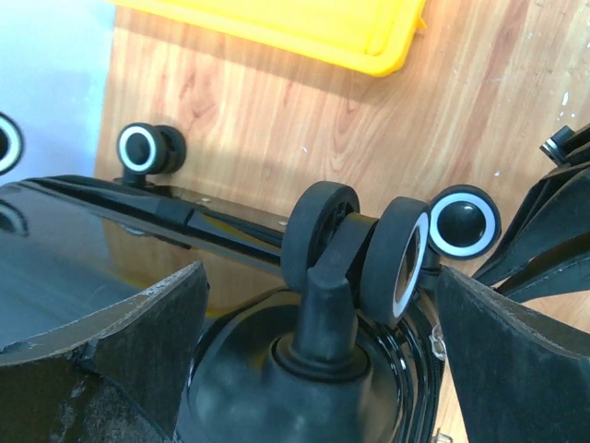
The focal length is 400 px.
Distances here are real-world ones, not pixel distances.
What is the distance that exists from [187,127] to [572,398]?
1.456 feet

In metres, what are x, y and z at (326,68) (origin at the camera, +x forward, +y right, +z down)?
(0.366, 0.030, -0.140)

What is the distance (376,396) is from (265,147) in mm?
291

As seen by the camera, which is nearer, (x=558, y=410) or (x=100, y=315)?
(x=558, y=410)

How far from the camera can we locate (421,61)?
0.324m

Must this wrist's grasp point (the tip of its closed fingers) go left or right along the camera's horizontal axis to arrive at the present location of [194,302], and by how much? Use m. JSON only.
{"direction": "left", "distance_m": 0.044}

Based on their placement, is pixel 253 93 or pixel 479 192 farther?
pixel 253 93

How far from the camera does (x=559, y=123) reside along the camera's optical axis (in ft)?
0.918

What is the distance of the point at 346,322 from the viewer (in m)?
0.148

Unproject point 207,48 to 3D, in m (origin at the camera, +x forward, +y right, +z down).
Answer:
(0.429, -0.091, -0.183)

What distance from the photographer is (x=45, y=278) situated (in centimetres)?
21.1

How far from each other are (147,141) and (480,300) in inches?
15.20

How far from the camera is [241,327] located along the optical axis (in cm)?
17.2

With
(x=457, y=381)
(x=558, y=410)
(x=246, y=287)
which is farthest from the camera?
(x=246, y=287)

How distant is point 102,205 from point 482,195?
0.912 feet

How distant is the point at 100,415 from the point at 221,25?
339mm

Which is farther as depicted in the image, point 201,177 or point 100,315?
point 201,177

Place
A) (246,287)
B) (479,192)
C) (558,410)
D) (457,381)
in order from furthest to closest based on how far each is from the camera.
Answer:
(479,192) → (246,287) → (457,381) → (558,410)

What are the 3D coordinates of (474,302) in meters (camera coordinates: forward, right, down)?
(0.109, 0.051, 0.023)

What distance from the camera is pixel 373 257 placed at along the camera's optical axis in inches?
5.82

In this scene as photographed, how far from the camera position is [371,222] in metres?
0.161

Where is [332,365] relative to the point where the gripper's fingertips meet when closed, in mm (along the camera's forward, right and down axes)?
(-1, 4, 35)

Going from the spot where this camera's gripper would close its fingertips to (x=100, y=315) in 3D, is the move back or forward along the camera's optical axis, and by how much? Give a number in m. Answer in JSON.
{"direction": "back", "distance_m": 0.050}

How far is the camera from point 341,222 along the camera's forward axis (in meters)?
0.167

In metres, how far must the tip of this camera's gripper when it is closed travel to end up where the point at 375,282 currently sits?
0.021

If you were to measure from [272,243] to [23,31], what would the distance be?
0.382 m

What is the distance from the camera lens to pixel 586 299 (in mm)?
283
